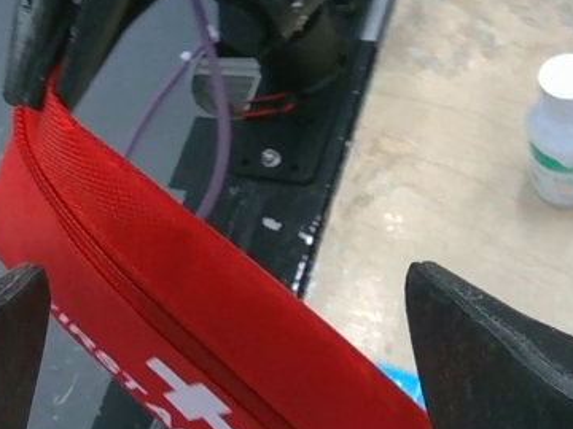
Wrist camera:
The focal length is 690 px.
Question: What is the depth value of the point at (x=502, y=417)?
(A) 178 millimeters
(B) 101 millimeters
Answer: (B)

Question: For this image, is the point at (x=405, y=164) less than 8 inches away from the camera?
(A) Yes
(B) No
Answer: (B)

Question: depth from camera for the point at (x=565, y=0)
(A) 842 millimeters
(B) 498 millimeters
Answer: (B)

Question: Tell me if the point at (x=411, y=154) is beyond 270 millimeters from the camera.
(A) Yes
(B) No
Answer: (A)

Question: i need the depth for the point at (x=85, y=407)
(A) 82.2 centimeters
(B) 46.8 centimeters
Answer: (B)

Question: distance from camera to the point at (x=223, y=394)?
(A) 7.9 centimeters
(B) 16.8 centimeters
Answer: (B)

